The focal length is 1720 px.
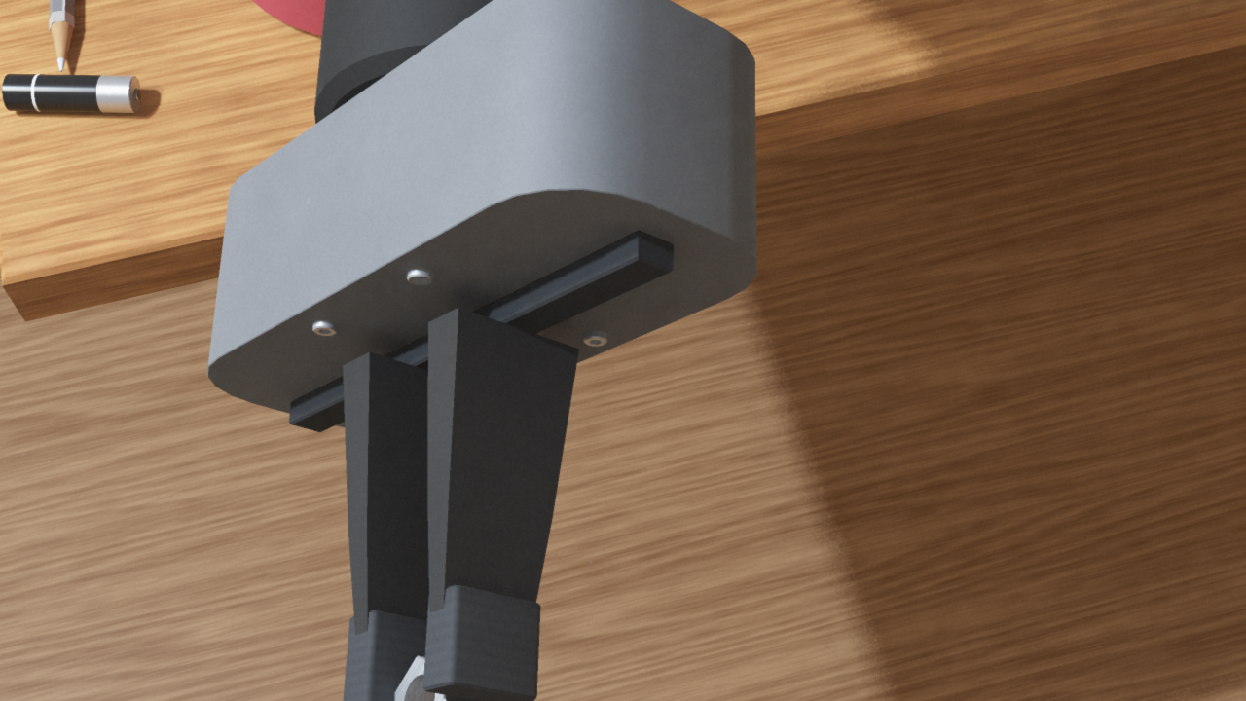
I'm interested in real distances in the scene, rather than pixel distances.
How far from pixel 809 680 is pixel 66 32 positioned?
3.070 ft

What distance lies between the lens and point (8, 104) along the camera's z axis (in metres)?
0.665

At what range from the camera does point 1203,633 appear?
1451 mm

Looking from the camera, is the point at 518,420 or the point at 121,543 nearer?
the point at 518,420

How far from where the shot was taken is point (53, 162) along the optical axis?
2.168 feet

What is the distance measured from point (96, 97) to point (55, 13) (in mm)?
51

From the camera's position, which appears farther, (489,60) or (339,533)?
(339,533)

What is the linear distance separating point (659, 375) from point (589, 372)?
0.065 meters

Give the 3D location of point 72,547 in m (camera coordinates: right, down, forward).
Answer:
(-0.485, 0.174, 1.519)

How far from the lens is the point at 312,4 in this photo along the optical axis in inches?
26.26

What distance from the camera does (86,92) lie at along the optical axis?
0.661 m

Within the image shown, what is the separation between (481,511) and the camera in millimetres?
322

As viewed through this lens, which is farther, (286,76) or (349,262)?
(286,76)

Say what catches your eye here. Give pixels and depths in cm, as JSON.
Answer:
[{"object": "battery", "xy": [71, 92], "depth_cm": 66.1}]

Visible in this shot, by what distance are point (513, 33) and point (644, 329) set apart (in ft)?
0.230

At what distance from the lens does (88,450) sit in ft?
5.140

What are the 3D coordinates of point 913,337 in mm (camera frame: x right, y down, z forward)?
(270, -12, 1601)

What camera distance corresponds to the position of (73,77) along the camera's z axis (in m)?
0.664
